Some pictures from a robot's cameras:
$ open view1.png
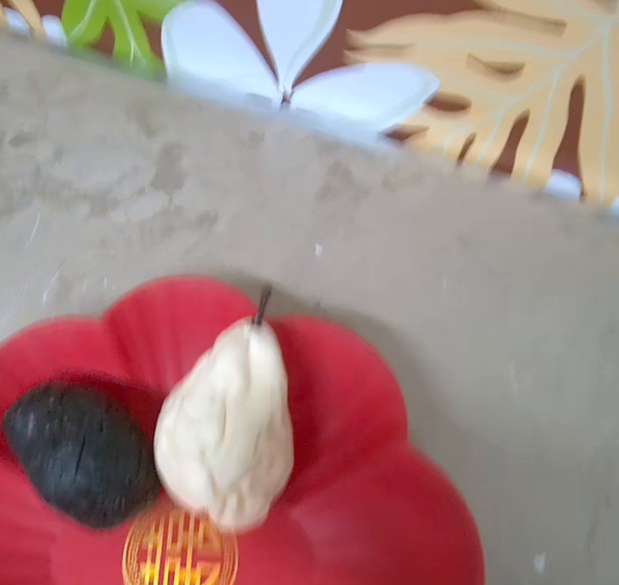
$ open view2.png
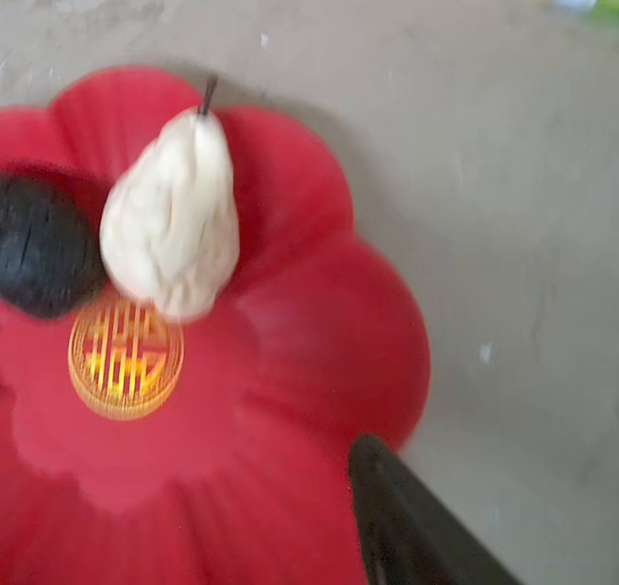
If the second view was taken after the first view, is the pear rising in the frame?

yes

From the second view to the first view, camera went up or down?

up

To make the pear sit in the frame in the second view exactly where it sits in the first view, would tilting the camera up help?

yes

